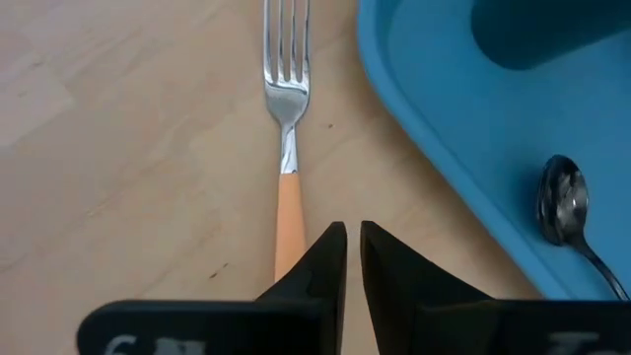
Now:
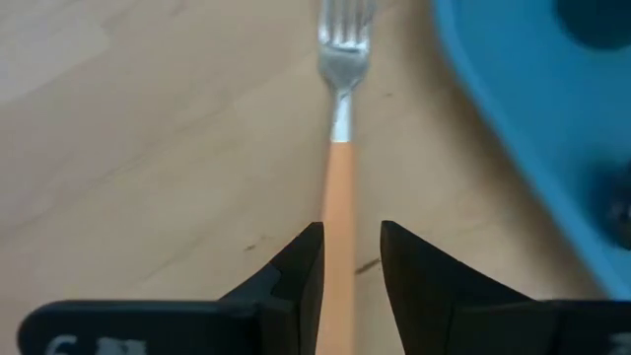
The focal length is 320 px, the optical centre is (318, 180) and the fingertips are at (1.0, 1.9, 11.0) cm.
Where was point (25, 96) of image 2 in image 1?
out of view
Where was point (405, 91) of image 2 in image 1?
[344, 121]
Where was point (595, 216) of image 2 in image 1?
[525, 218]
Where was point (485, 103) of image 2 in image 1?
[411, 128]
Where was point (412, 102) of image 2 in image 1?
[351, 131]
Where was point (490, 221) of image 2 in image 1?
[433, 230]
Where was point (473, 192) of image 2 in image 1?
[416, 207]
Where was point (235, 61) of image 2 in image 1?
[188, 107]
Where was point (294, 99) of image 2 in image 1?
[244, 137]
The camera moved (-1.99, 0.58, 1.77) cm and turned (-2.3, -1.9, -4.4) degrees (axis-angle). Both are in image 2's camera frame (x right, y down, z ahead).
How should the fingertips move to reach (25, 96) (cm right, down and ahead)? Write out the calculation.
Match in image 1: out of view, so can't triangulate
Depth by eye ~ 12.9 cm
Right of the camera ~ -12.0 cm
Down from the camera ~ -3.5 cm
Offset = (right, down, depth) - fingertips = (-12.0, -3.5, 12.9) - (1.0, 1.9, 11.0) = (-13.0, -5.4, 1.9) cm
Would the fingertips close on that exact spot? no
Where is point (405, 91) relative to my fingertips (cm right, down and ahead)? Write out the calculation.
Match in image 1: (344, 121)
Lens distortion: small
Corrected for the turn = (344, 121) rotated by (2.3, 1.9, 4.4) degrees = (360, 110)
Shift in x = 360 - 405 = -45 px
Pixels from centre = 360 - 318 = 42 px
Depth = (focal length * move right - pixels from centre * move ahead) / shift = (320 * (-1.99) - 42 * 1.77) / (-45) = (-636.8 - 74.34) / (-45) = -711.14 / (-45) = 15.8 cm
Right of the camera = (x - centre x) * depth / focal length = (405 - 318) * 15.8 / 320 = 4.3 cm
Down from the camera = (y - centre y) * depth / focal length = (91 - 180) * 15.8 / 320 = -4.4 cm
Offset = (right, down, depth) - fingertips = (4.3, -4.4, 15.8) - (1.0, 1.9, 11.0) = (3.3, -6.3, 4.8) cm
Would the fingertips close on that exact spot? no
